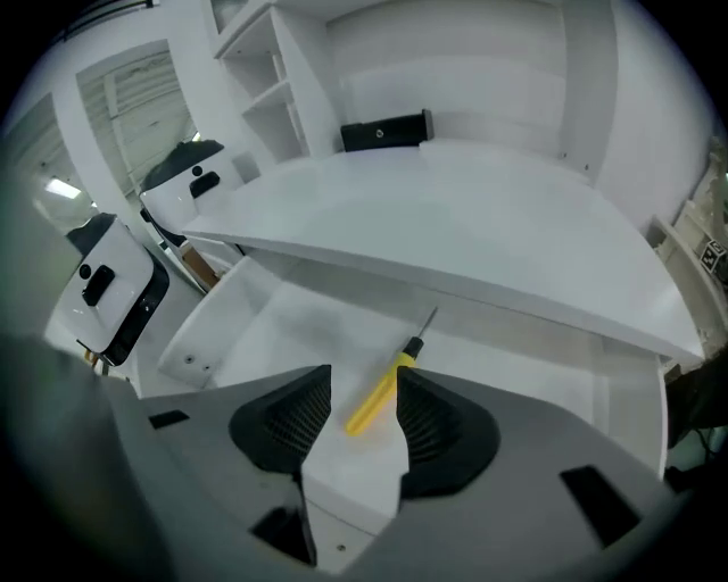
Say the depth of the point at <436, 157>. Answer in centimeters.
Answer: 26.2 cm or so.
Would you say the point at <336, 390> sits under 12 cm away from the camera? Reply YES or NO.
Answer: NO.
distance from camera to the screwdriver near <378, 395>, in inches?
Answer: Around 5.8 in.
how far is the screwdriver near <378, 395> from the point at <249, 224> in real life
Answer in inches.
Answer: approx 9.6 in
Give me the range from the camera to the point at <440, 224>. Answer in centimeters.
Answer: Roughly 11.7 cm from the viewpoint.
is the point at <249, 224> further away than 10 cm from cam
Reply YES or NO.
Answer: YES.
